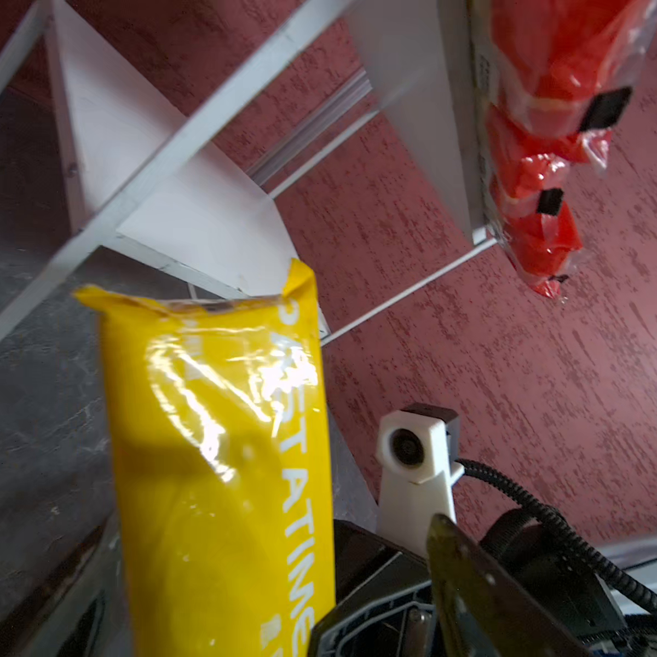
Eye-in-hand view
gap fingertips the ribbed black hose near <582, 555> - 9.2 inches.
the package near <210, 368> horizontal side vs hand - Left.
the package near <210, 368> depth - 4.3 inches.
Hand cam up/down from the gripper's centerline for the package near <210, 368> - Up.
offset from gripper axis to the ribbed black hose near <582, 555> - Right by 7.2 inches; down by 4.9 inches.
